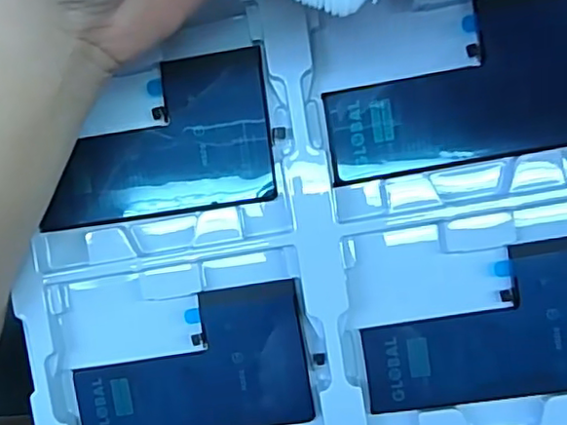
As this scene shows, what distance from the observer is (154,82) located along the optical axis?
271mm

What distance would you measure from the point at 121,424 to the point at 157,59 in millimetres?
166

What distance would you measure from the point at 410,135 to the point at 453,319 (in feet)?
0.266

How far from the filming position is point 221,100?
0.886 feet

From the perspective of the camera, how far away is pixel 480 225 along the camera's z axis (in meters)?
0.269

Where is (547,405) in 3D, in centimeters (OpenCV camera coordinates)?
(11.1, 8.4, 26.5)

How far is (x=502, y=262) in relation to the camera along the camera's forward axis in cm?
27.0

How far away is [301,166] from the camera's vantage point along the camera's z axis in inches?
10.35

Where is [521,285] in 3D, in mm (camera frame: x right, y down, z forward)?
(99, 33, 269)

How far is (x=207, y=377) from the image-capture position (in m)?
0.265

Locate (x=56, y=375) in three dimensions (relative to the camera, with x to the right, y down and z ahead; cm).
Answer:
(-10.8, 7.7, 26.8)

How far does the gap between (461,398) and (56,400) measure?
0.184 meters

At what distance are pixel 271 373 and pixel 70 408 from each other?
0.099 meters

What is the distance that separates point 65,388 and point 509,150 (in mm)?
225

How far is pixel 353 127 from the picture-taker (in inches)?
10.61

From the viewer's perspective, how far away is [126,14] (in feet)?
0.667

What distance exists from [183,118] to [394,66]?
0.092 metres

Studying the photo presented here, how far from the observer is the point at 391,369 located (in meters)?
0.267
